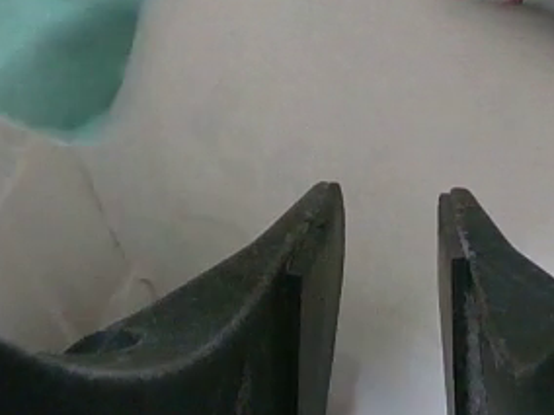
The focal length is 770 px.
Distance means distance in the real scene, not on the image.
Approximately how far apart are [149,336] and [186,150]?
0.393 feet

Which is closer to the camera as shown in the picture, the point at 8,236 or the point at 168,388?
the point at 168,388

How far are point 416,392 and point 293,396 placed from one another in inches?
3.38

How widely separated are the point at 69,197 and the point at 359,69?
0.278ft

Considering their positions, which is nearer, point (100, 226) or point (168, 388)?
point (168, 388)

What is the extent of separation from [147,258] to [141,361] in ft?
0.383

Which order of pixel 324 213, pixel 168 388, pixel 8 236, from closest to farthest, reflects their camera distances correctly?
pixel 168 388, pixel 324 213, pixel 8 236

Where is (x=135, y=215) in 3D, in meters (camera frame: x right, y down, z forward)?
(-0.032, 0.001, 0.192)

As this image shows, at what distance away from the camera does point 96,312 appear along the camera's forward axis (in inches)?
7.23

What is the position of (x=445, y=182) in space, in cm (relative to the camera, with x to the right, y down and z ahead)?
(4.6, -0.7, 20.7)

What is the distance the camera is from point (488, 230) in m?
0.114

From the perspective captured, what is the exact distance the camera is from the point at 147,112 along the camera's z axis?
0.667ft

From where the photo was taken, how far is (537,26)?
0.239 meters

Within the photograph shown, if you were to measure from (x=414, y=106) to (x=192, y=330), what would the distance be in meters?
0.146

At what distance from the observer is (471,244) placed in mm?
107

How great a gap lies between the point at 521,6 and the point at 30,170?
0.515 feet

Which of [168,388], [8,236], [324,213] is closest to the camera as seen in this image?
[168,388]

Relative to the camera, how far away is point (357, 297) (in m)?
0.189

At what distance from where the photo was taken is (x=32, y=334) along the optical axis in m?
0.179

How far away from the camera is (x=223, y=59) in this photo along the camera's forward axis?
0.698 feet

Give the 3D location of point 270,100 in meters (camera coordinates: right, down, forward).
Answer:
(-0.002, -0.029, 0.209)

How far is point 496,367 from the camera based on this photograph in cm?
6.2

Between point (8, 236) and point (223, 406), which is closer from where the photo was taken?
point (223, 406)
